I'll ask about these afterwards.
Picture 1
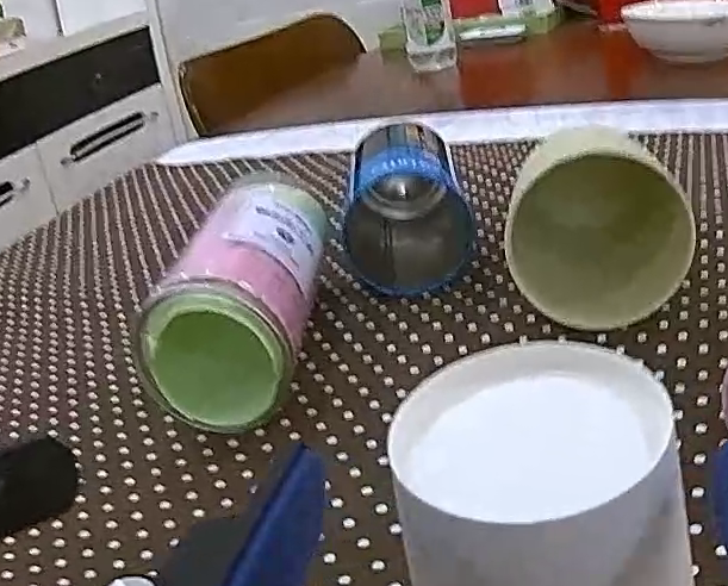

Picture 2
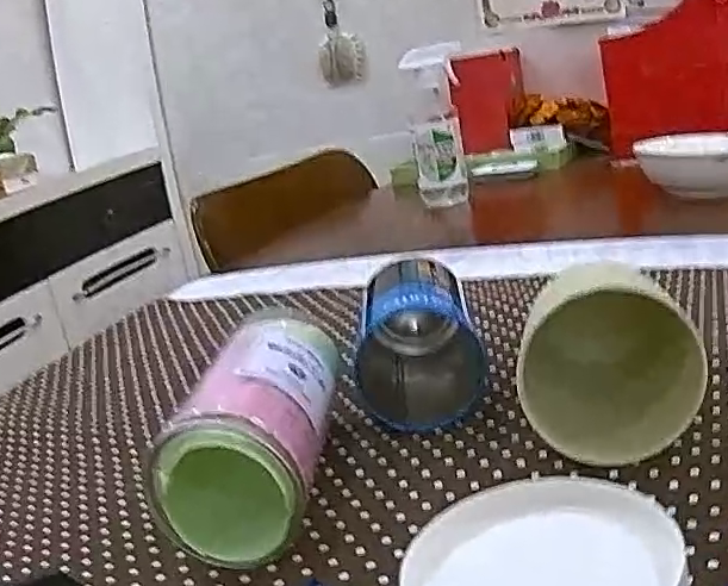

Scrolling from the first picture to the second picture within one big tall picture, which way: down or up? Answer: up
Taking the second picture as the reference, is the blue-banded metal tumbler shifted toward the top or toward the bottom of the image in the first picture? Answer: toward the top
